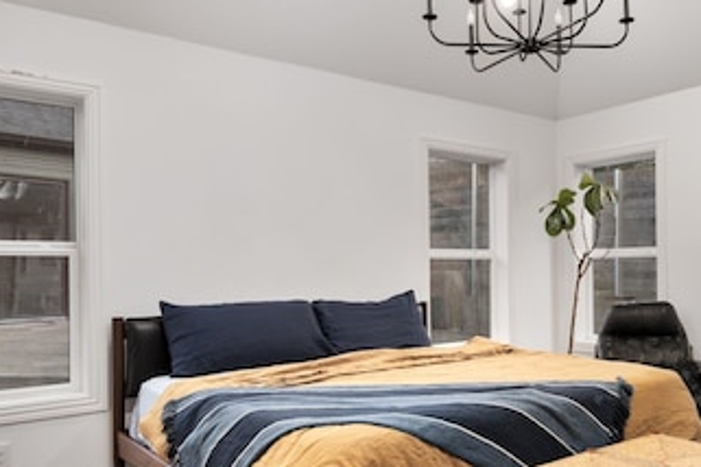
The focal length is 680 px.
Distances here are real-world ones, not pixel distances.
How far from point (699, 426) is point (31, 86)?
3.66 metres

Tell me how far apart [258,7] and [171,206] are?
47.9 inches

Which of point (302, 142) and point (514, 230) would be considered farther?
point (514, 230)

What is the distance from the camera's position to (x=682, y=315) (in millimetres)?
4639

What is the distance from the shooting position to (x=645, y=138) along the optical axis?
4.92m

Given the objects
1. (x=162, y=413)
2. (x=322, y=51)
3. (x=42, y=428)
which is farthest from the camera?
(x=322, y=51)

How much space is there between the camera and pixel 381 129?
4827 mm

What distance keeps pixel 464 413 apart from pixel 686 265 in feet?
10.2

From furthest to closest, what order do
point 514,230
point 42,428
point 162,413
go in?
point 514,230 → point 42,428 → point 162,413

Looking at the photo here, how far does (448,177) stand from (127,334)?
2.67 metres

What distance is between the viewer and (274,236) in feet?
14.3

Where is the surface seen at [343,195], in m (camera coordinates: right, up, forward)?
(-0.02, 0.25, 4.64)

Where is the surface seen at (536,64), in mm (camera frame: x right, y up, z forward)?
(1439, 1305, 5133)

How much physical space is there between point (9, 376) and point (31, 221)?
795 mm

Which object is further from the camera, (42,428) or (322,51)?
(322,51)

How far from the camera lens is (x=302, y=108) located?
4.52 m

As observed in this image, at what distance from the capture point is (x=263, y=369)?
346 centimetres

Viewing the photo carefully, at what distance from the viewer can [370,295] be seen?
471cm

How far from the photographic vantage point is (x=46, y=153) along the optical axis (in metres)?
3.94

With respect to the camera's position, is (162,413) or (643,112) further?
(643,112)

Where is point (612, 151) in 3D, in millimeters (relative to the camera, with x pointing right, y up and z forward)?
(2091, 659, 5180)

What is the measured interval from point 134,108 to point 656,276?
3.77 meters

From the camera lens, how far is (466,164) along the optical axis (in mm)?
5462
